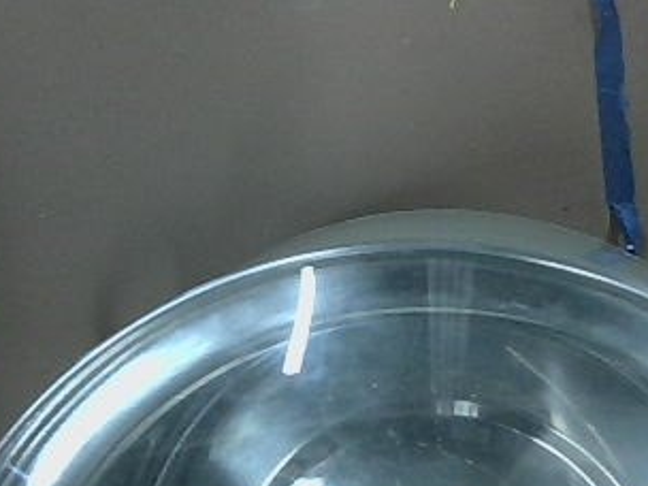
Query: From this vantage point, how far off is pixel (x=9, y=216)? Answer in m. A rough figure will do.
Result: 0.37 m from the camera.
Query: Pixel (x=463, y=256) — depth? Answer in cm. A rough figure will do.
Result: Maybe 21 cm.
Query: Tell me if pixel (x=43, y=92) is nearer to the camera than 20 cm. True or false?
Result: false
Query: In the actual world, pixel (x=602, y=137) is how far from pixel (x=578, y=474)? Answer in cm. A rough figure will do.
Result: The distance is about 11 cm.
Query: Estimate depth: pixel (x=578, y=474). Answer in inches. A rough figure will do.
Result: Pixel (x=578, y=474) sits about 12 in away.
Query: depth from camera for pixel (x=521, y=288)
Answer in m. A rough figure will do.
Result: Close to 0.22 m.
